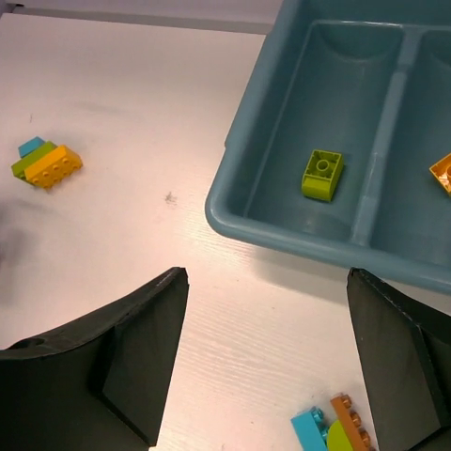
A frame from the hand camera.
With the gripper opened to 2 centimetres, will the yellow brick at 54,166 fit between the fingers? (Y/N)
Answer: N
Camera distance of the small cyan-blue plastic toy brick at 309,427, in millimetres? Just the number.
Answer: 308
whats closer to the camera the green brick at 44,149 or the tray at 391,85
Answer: tray
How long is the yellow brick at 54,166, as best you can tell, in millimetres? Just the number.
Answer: 67
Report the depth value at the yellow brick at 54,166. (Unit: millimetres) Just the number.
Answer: 477
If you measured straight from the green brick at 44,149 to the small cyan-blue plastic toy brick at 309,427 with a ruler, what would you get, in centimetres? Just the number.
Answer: 46.2
